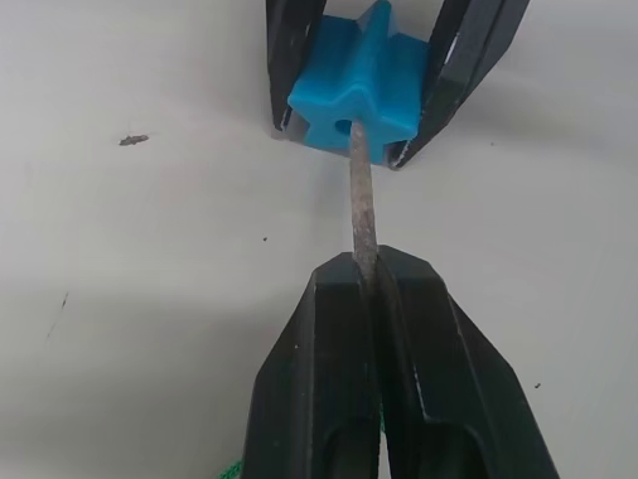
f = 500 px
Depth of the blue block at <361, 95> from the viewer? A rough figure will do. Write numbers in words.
Eleven centimetres.
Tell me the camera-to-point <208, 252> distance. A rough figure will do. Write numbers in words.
Twelve centimetres.
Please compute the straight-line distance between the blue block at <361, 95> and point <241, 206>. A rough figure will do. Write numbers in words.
Four centimetres.
